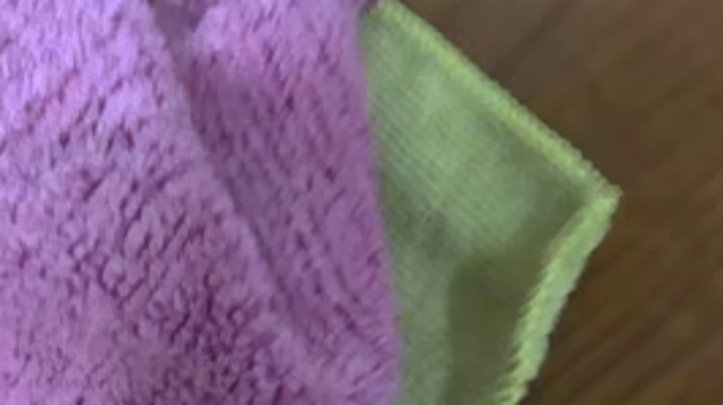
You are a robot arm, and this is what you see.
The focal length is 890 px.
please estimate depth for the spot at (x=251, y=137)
I'd estimate 13.2 centimeters.
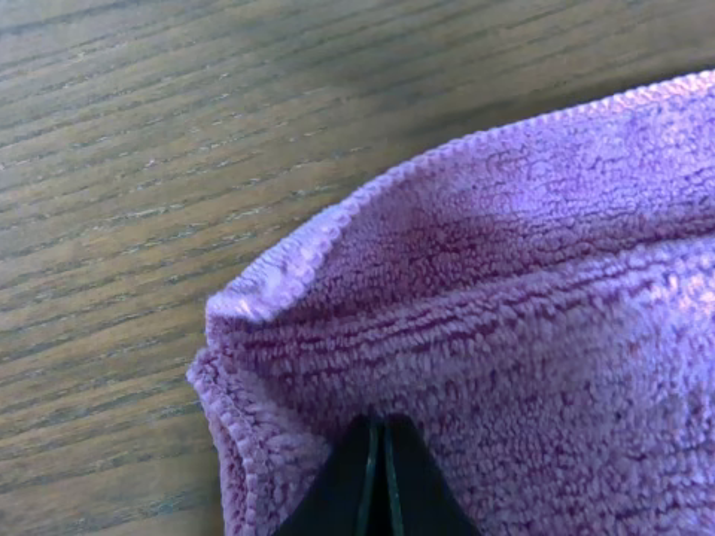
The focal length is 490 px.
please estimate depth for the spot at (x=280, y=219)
I'd estimate 11.5 centimeters.
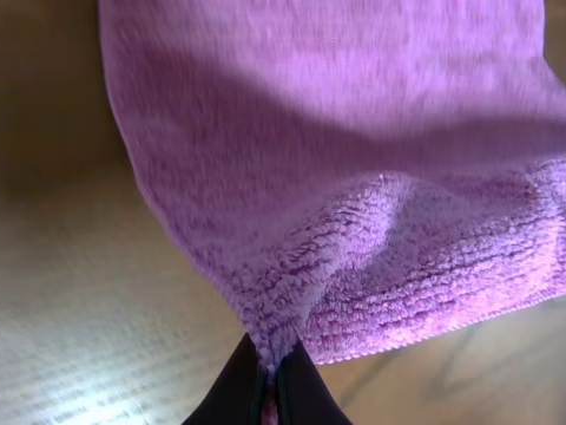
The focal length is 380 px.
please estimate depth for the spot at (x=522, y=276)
I'd estimate 16.6 centimeters.
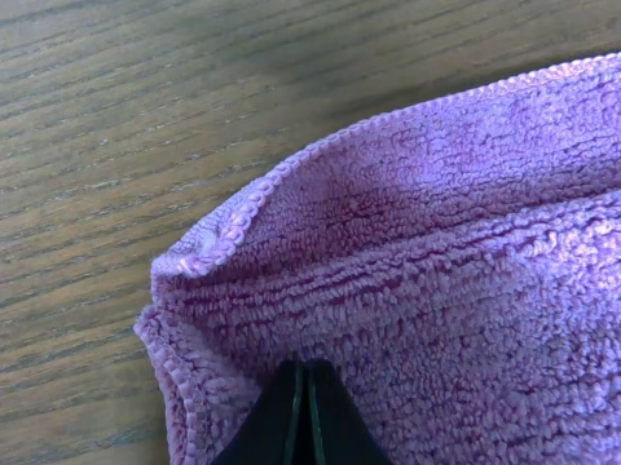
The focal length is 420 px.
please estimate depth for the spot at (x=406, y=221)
I'd estimate 10.2 centimeters.
